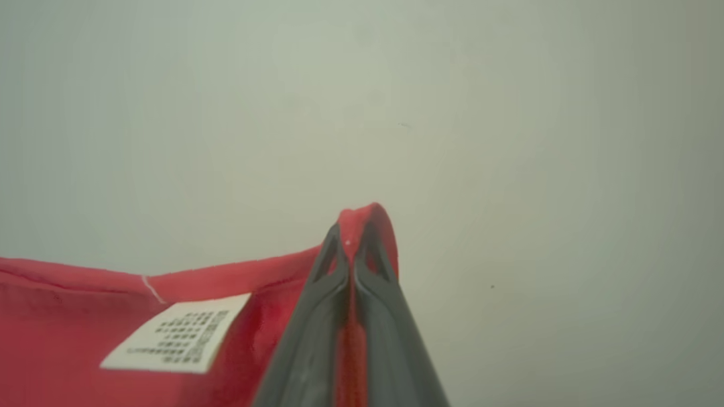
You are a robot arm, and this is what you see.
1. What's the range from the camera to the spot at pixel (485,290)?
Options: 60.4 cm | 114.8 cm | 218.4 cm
60.4 cm
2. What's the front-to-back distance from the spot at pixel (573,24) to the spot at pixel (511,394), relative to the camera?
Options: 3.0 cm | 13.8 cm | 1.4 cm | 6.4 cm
13.8 cm
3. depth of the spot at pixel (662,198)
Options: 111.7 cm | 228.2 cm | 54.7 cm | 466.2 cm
54.7 cm
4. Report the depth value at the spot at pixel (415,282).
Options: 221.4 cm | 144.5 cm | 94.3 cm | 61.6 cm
61.6 cm
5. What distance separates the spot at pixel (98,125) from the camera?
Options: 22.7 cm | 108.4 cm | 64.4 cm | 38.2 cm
64.4 cm
